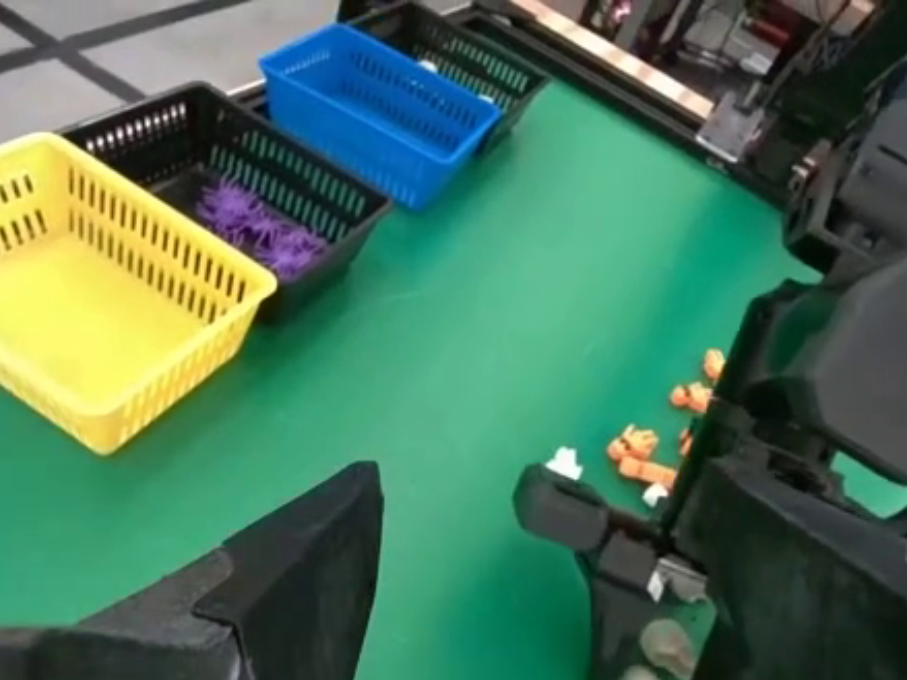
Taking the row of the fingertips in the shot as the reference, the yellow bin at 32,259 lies above it.
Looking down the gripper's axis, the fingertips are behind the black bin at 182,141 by 33.5 cm.
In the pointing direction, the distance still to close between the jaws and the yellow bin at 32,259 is 24.2 cm.
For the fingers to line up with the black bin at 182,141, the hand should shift 19.3 cm to the left.
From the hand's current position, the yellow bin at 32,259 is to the left.
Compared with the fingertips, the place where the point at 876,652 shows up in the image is lower.
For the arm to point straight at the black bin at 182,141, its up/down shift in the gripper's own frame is 5.2 cm up.
